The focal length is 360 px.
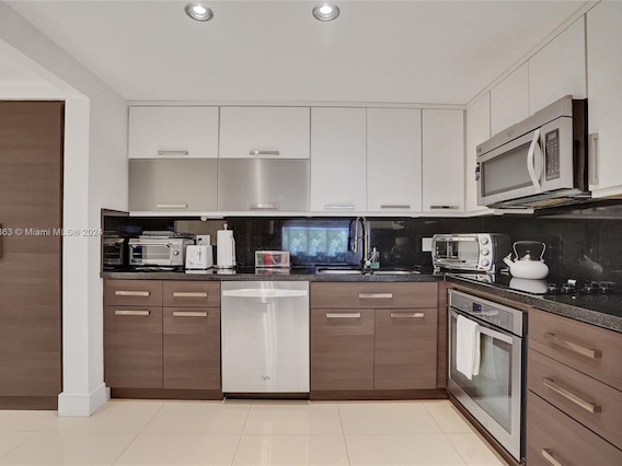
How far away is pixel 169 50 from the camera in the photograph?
82.6 inches

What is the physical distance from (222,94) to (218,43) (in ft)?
2.40

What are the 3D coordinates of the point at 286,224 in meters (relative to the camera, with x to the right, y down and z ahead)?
(-0.22, -0.07, 3.20)

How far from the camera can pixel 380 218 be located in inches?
126

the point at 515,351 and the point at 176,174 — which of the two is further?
the point at 176,174

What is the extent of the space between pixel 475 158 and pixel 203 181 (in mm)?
2140

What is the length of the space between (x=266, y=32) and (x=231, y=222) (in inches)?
66.8

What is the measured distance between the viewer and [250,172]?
2.87 metres

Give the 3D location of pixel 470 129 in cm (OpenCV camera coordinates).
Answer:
(127, -82, 282)

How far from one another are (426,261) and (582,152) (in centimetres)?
173

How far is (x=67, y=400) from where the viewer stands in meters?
2.38

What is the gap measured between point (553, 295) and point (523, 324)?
190 millimetres

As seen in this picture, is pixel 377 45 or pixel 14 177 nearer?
pixel 377 45

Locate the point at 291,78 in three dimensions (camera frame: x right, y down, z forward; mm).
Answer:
(-130, -1066, 2442)

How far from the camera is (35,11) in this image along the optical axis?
1.77 meters

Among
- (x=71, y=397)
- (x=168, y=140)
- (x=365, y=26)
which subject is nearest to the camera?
(x=365, y=26)

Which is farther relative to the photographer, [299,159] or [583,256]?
[299,159]

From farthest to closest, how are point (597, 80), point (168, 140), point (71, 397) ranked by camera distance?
point (168, 140)
point (71, 397)
point (597, 80)

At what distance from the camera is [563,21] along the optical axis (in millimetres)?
1769

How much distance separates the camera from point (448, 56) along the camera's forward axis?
2147 millimetres

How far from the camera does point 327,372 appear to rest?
254cm

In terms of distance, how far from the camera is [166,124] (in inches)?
113

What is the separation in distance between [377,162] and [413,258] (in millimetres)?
951
